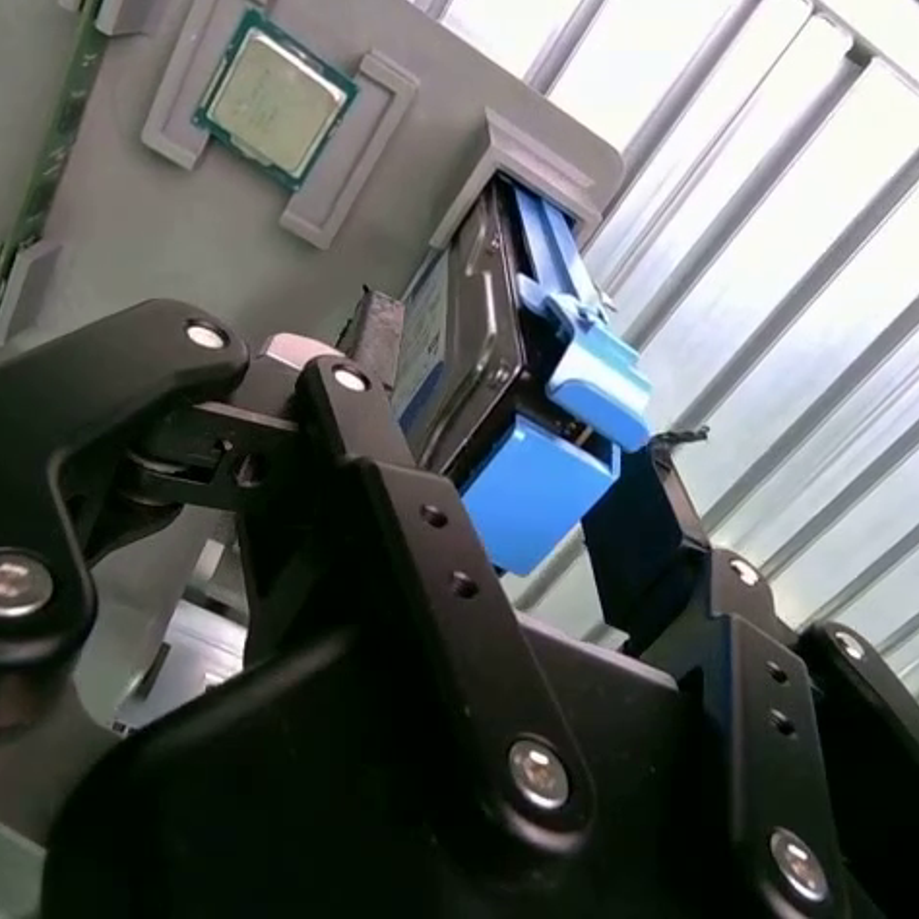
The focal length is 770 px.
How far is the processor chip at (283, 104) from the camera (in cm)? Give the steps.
Physical size ≈ 3.5 cm
Opposite edges: (223, 66), (328, 133)
Size in the image = √((328 - 223)² + (133 - 66)²) = 125 px
Depth = focal length × physical size / size in the image = 770 × 3.5 / 125 = 21.6 cm
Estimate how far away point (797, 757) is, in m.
0.079
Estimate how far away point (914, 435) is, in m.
0.301
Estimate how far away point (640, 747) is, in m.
0.079
